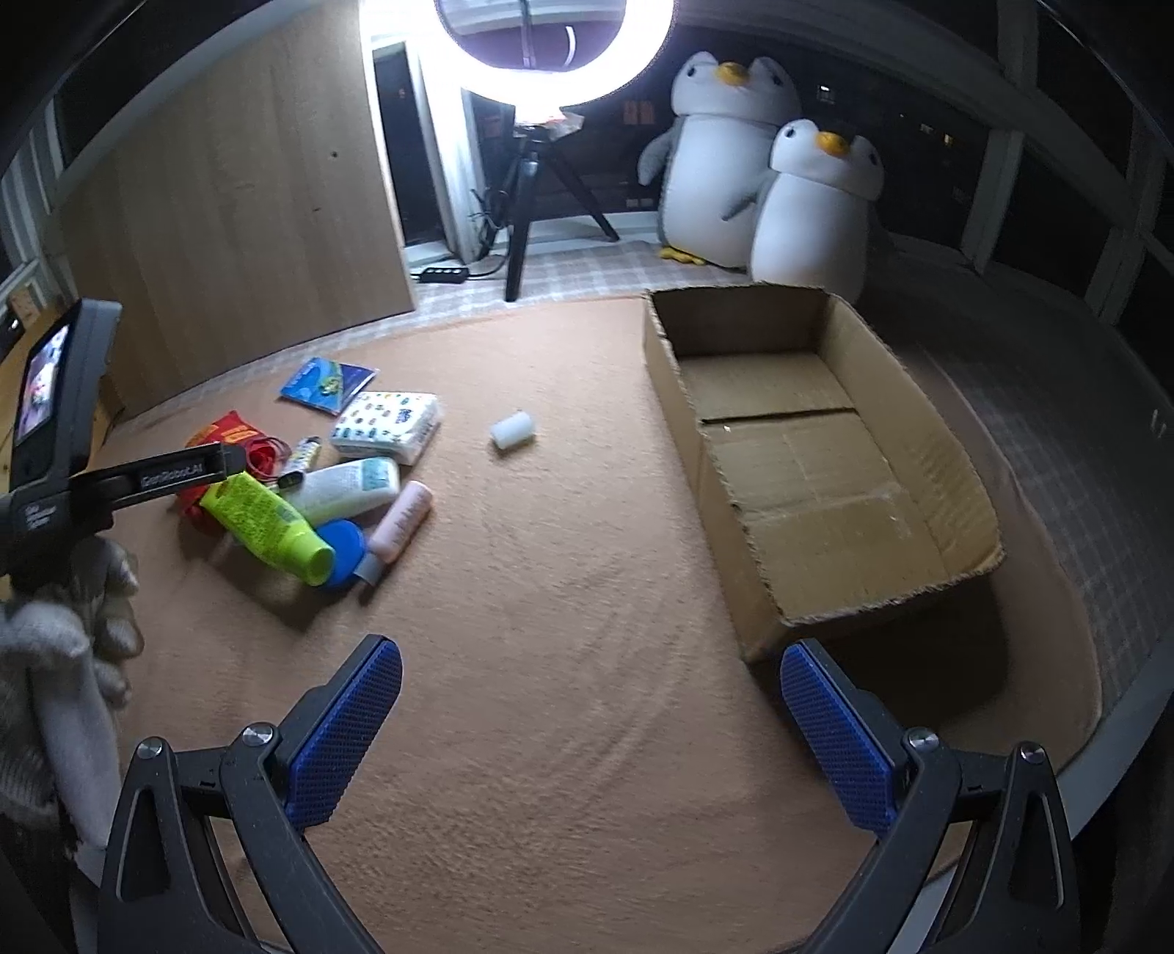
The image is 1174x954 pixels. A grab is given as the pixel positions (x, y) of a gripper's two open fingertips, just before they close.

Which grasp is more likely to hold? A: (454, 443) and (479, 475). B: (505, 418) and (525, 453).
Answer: B

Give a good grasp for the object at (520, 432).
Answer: [[489, 453], [540, 420]]

